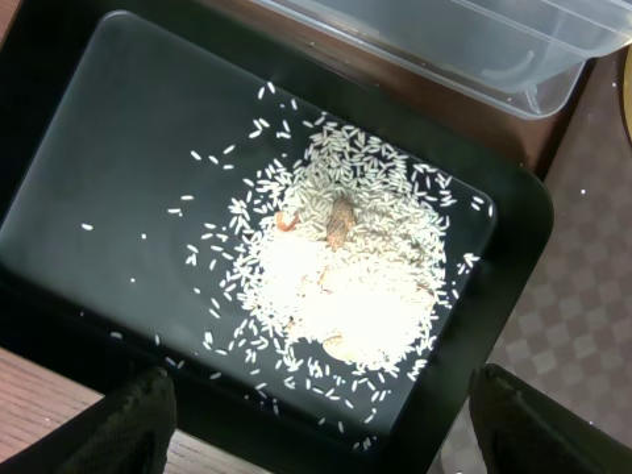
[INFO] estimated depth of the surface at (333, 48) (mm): 237
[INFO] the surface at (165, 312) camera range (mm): 240
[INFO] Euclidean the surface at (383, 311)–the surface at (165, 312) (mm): 123
